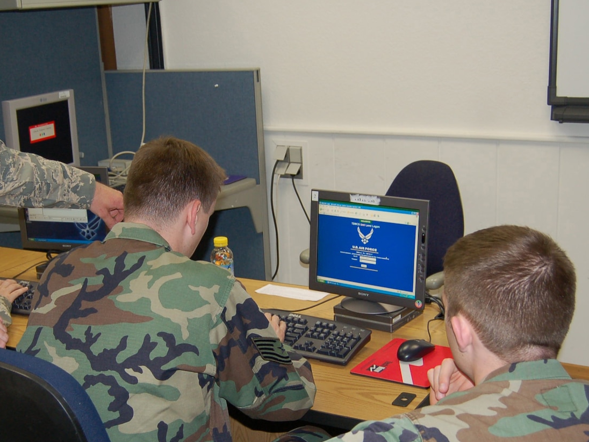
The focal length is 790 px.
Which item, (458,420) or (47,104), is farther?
(47,104)

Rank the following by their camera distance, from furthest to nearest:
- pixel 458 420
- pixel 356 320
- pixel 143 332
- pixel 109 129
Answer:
pixel 109 129
pixel 356 320
pixel 143 332
pixel 458 420

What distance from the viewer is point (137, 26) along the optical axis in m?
4.04

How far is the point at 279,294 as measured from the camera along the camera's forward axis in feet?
7.85

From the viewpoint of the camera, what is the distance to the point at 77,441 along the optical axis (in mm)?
1119

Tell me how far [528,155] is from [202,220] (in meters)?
1.91

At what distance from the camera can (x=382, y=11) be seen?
3458 millimetres

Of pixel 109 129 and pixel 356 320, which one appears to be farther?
pixel 109 129

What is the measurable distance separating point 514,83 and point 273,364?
2.05m

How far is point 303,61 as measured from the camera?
3680 mm

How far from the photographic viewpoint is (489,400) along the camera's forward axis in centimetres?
101

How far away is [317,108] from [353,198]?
1.59m

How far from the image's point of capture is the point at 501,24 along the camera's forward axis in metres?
3.23

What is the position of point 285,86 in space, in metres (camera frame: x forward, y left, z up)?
(3.75, 0.04, 0.63)

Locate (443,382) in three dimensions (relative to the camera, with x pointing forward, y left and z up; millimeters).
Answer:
(1505, -282, -307)

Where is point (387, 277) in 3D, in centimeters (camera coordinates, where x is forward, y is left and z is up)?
(214, -25, -15)

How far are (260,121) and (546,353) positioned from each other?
2.64 metres

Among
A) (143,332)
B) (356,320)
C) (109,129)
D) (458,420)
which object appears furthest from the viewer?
(109,129)

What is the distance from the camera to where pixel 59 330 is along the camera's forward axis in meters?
1.41

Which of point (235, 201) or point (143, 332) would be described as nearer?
point (143, 332)

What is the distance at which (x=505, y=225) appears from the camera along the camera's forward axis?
4.06 feet

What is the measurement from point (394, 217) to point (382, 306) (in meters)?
0.25

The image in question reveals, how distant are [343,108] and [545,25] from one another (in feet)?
3.02
